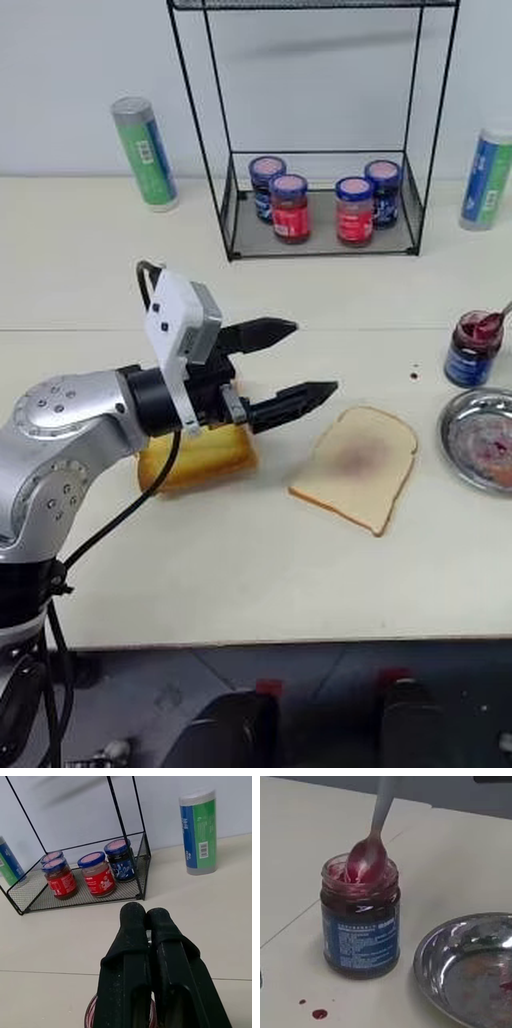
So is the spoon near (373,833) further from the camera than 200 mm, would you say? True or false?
true

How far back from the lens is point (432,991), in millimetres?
320

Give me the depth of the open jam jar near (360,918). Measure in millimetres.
321

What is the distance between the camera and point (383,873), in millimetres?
327

